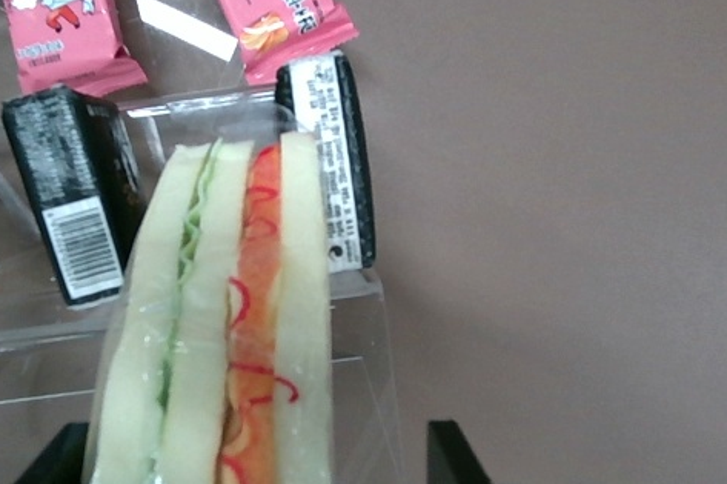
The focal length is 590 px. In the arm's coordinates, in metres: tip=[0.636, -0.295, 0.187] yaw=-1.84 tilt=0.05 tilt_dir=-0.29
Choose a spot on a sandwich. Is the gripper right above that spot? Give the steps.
Sandwich: at (222, 380)
Where the gripper would land: (267, 429)
Offset right in the picture ≈ -0.009 m
Offset up in the picture ≈ 0.020 m
Picture right, in the arm's axes = (cos(yaw), sin(yaw)) = (cos(-1.84), sin(-1.84)) = (-0.266, -0.964)
Picture up, in the arm's axes = (-sin(yaw), cos(yaw)) = (0.964, -0.266)
Move = offset right × picture right + offset up × picture up = -0.009 × (-0.266, -0.964) + 0.020 × (0.964, -0.266) = (0.022, 0.003) m
New position = tip + move = (0.636, -0.295) + (0.022, 0.003) = (0.658, -0.292) m
Distance to move = √(0.022² + 0.003²) = 0.022 m
Lined up (within 0.02 m)? 0.022 ≥ 0.02, so no
